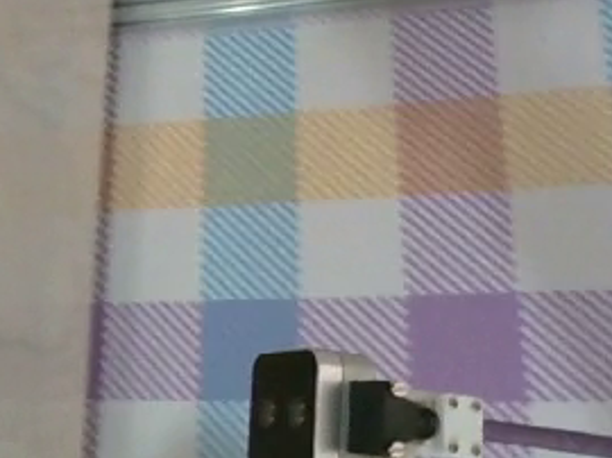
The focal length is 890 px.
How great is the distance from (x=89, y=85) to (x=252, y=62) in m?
0.180

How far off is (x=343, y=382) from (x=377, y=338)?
48.2 centimetres

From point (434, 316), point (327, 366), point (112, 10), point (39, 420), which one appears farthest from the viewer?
point (112, 10)

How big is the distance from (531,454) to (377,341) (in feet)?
0.469

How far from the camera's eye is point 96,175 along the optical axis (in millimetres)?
736

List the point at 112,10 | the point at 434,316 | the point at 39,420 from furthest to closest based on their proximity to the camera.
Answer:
the point at 112,10 > the point at 434,316 > the point at 39,420

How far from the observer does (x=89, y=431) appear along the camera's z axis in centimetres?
76.2

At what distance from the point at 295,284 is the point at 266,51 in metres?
0.230

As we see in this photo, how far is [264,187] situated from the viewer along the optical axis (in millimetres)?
815

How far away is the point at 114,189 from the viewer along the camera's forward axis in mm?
829

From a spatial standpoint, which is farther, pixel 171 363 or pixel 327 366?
pixel 171 363

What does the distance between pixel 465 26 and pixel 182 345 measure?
1.258 feet

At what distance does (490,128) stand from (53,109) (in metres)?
0.380

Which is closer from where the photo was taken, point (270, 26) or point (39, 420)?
point (39, 420)

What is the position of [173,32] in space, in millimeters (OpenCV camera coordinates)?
(-131, -194, 870)

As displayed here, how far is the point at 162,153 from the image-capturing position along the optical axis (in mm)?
834

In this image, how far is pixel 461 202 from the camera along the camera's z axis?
792 millimetres

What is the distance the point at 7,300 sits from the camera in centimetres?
55.3

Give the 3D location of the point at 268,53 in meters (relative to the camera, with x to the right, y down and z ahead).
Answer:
(-0.037, -0.167, 0.853)

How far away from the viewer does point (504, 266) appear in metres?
0.773

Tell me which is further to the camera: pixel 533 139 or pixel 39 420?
pixel 533 139

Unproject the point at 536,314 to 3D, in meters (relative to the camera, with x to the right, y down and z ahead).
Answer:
(0.180, 0.068, 0.759)

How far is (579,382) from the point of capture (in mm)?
741
